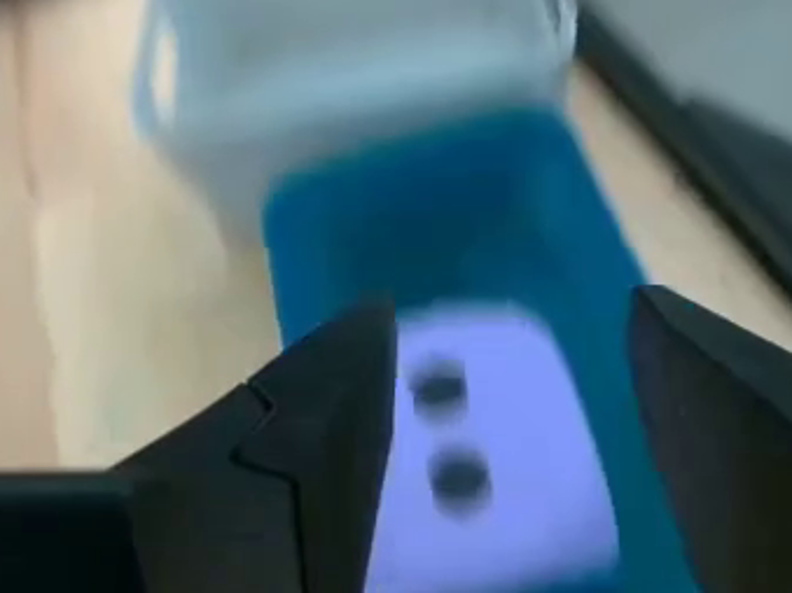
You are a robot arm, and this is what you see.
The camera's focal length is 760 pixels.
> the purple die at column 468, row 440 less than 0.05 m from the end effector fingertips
no
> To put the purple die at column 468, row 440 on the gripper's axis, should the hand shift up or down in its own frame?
down
